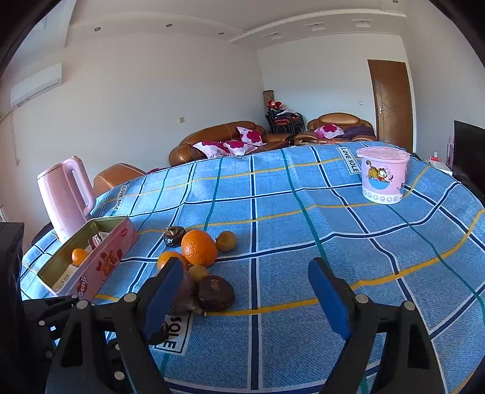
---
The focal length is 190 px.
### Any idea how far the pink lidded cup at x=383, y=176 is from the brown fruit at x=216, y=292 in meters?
~0.294 meters

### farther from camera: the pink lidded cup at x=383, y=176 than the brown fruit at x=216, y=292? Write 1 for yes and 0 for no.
1

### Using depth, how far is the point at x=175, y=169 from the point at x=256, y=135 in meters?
~2.898 meters

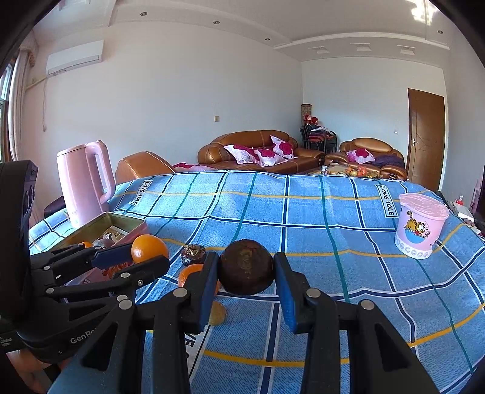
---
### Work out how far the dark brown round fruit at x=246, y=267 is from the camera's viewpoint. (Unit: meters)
~0.110 meters

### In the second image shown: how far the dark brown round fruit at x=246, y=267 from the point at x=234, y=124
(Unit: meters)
~3.122 meters

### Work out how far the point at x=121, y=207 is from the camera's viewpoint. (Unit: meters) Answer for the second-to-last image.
~0.433 meters

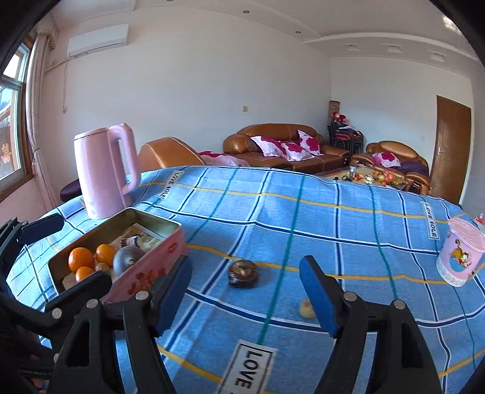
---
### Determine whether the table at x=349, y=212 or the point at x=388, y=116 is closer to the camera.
The table at x=349, y=212

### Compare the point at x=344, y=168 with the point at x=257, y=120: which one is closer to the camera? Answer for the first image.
The point at x=344, y=168

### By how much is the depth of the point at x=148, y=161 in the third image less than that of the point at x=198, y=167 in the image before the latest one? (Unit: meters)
0.331 meters

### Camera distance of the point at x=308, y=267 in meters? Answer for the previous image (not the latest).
~0.227 meters

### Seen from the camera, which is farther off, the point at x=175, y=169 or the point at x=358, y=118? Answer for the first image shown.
The point at x=358, y=118

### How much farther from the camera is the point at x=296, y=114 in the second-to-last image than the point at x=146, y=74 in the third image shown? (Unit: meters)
2.267 meters

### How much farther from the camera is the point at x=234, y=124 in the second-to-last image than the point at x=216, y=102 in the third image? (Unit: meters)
0.604 meters

